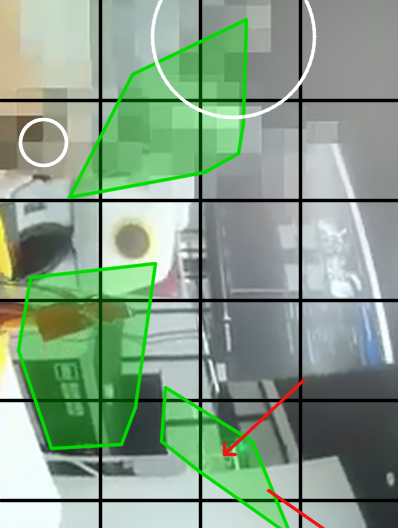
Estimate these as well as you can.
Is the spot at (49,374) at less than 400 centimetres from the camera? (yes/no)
Yes
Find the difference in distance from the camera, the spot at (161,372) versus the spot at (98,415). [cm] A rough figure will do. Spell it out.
Two hundred seven centimetres
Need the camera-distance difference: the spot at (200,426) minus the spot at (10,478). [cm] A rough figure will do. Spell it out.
Three hundred eighteen centimetres
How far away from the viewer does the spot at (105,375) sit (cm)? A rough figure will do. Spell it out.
Two hundred fifty-six centimetres
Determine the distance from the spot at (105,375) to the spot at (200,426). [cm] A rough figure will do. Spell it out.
One hundred seventy centimetres
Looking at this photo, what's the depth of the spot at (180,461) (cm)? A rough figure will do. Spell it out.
Two hundred forty-two centimetres
